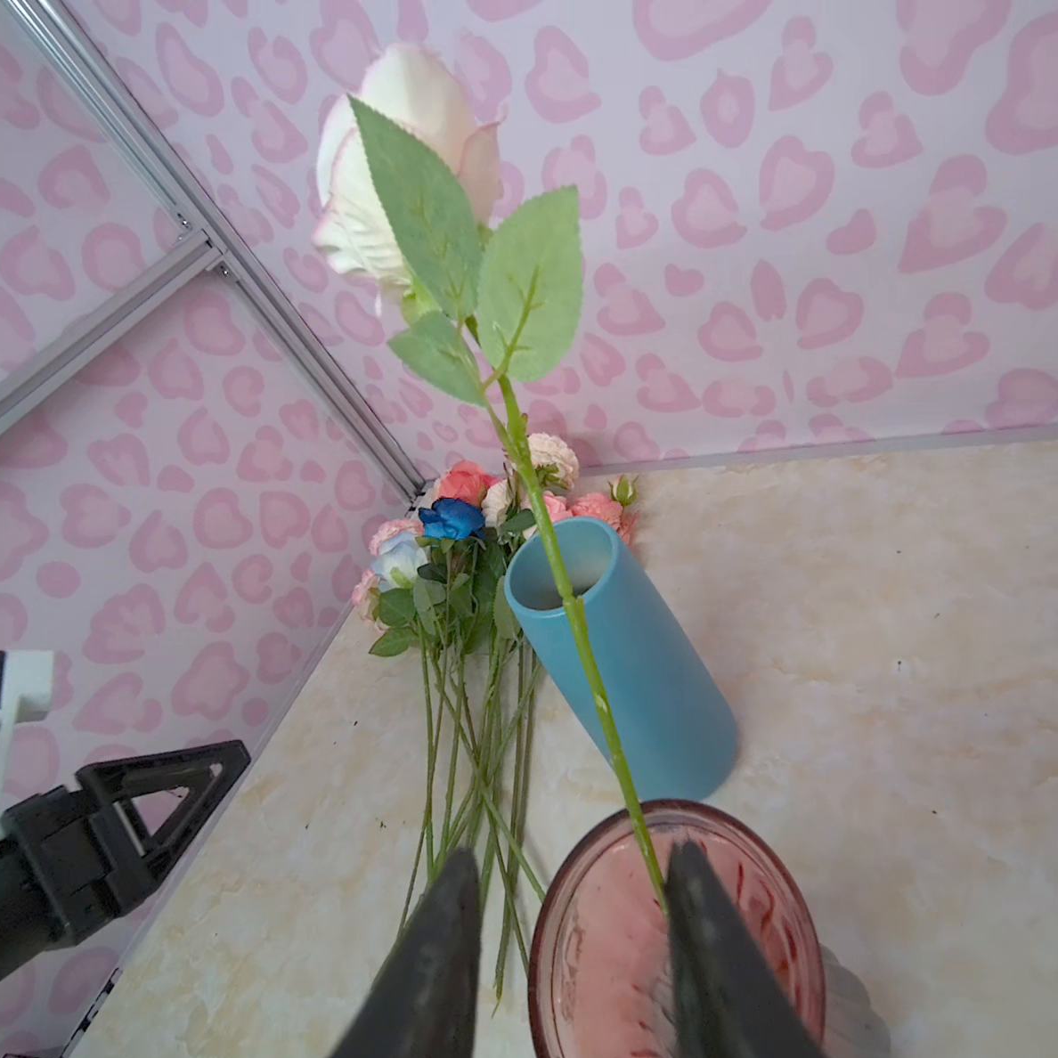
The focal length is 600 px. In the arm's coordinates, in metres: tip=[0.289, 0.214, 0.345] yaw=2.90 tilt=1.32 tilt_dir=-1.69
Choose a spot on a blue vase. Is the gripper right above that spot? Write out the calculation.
Blue vase: at (666, 699)
Spot straight below the gripper: below the image
Offset right in the image ≈ -0.040 m
Offset up in the image ≈ 0.170 m
Image right, in the arm's axes = (cos(yaw), sin(yaw)) = (cos(2.90), sin(2.90)) = (-0.971, 0.239)
Image up, in the arm's axes = (-sin(yaw), cos(yaw)) = (-0.239, -0.971)
Move = offset right × image right + offset up × image up = -0.040 × (-0.971, 0.239) + 0.170 × (-0.239, -0.971) = (-0.002, -0.175) m
Target = tip + move = (0.289, 0.214) + (-0.002, -0.175) = (0.287, 0.039) m
Length of the move = √((-0.002)² + (-0.175)²) = 0.175 m
Lined up (within 0.02 m)? 0.175 ≥ 0.02, so no
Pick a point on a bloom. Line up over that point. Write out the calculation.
Bloom: at (410, 86)
Spot straight below the gripper: below the image
Offset right in the image ≈ -0.014 m
Offset up in the image ≈ 0.207 m
Image right, in the arm's axes = (cos(yaw), sin(yaw)) = (cos(2.90), sin(2.90)) = (-0.971, 0.239)
Image up, in the arm's axes = (-sin(yaw), cos(yaw)) = (-0.239, -0.971)
Move = offset right × image right + offset up × image up = -0.014 × (-0.971, 0.239) + 0.207 × (-0.239, -0.971) = (-0.036, -0.204) m
Target = tip + move = (0.289, 0.214) + (-0.036, -0.204) = (0.253, 0.010) m
Length of the move = √((-0.036)² + (-0.204)²) = 0.207 m
Lined up before the move (within 0.02 m)? 0.207 ≥ 0.02, so no
